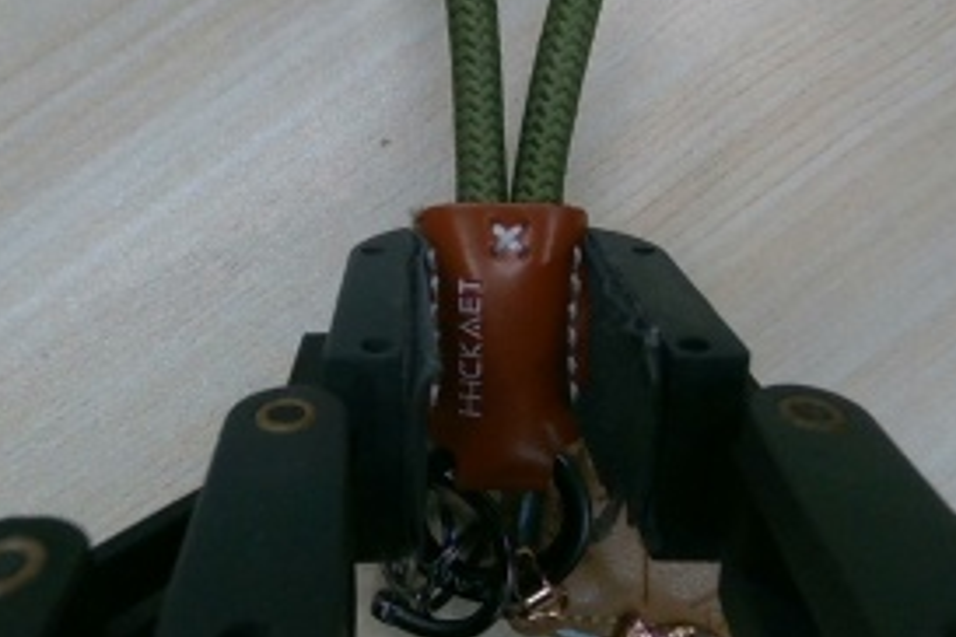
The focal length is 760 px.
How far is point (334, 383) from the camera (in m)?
0.07
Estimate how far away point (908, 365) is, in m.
0.13
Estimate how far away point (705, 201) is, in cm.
12.9
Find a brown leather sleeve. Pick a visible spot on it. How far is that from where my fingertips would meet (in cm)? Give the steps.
Where the fingertips would meet: at (506, 288), depth ≈ 11.4 cm
Brown leather sleeve: at (506, 246), depth ≈ 8.5 cm
Ahead = object depth - fingertip depth = 8.5 - 11.4 = -2.9 cm
Right of the fingertips ≈ -0.2 cm
Down from the fingertips ≈ -0.7 cm
Distance = √(ahead² + right² + down²) = √((-2.9)² + (-0.2)² + (-0.7)²) = 3.0 cm
